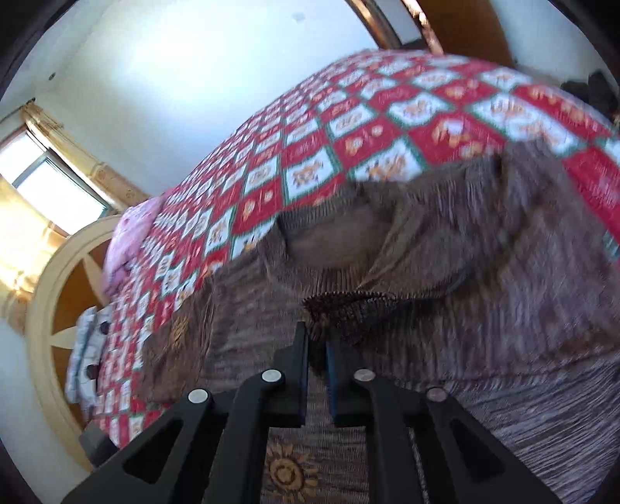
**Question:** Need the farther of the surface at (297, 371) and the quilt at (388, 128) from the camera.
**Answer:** the quilt at (388, 128)

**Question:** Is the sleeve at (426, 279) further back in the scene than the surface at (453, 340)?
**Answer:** yep

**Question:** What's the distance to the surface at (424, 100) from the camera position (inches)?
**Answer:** 10.3 inches

